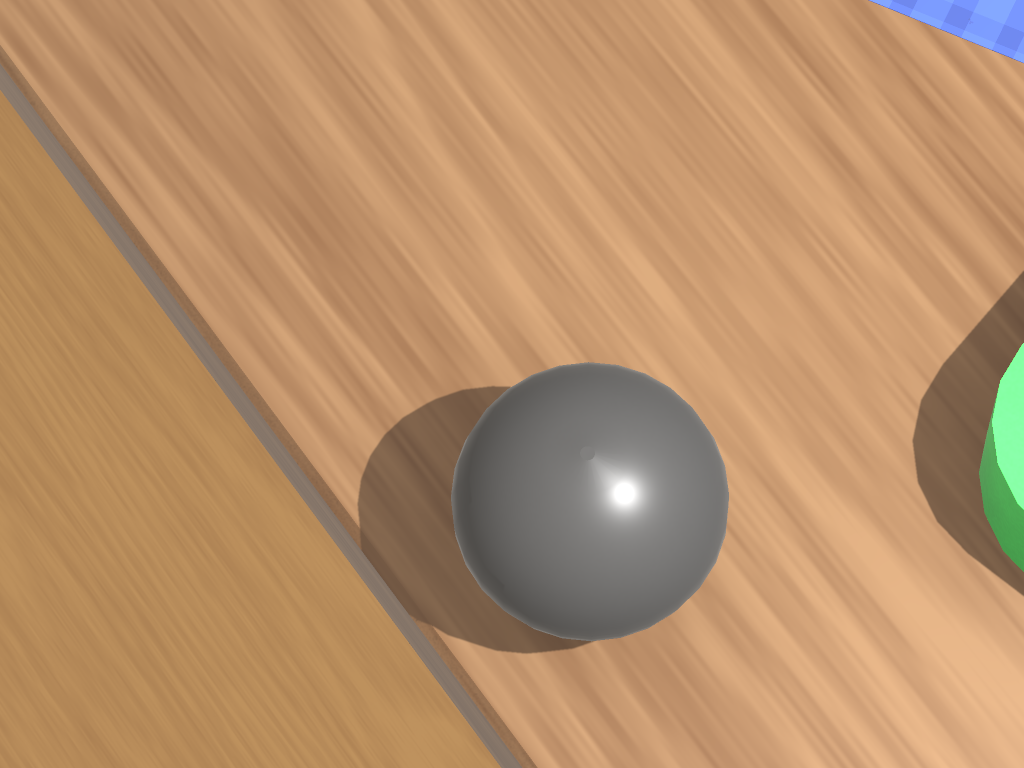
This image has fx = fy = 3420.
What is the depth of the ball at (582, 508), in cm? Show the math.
Real span ≈ 4.9 cm
Edges: (492, 599), (687, 404)
Span in the image = sqrt((687 - 492)^2 + (599 - 404)^2) = 276 px
Depth = focal length * real span / span in the image = 3420 * 4.9 / 276 = 60.7 cm
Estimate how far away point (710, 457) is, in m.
0.609
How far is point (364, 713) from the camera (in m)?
1.322
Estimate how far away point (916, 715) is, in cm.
62.8
